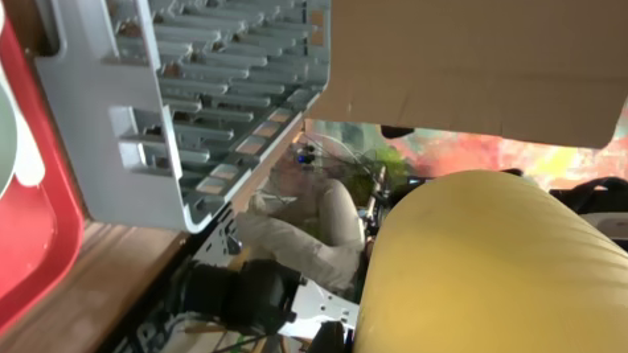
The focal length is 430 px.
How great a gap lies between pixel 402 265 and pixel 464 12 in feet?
2.73

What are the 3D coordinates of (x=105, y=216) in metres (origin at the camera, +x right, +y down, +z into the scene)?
(-0.196, 0.038, 0.422)

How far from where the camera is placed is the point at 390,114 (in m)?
0.94

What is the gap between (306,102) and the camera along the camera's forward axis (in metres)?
0.71

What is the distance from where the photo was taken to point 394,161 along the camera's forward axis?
2593 mm

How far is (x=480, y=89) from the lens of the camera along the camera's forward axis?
0.86 m

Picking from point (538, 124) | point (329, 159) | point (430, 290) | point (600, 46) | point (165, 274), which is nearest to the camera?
point (430, 290)

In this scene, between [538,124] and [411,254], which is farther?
[538,124]

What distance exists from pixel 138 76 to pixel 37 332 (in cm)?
24.1

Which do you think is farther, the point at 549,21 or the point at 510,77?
the point at 510,77

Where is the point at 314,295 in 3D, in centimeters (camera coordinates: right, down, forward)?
(0.1, 14.5, 52.0)

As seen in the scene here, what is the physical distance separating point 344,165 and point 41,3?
7.779 feet

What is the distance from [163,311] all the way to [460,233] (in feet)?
1.65

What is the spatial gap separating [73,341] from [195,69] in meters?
0.31

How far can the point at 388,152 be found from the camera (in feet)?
8.47

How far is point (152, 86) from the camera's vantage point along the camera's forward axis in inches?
13.29

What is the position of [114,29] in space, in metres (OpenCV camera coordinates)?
(-0.145, -0.107, 0.331)

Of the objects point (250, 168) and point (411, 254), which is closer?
point (411, 254)

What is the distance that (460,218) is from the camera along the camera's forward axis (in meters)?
0.09

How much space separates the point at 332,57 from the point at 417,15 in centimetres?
19.0

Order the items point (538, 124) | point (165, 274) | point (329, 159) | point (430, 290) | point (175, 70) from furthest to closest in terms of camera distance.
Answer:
point (329, 159), point (538, 124), point (165, 274), point (175, 70), point (430, 290)

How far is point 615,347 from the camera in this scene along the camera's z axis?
4.8 cm

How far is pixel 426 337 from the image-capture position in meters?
0.06
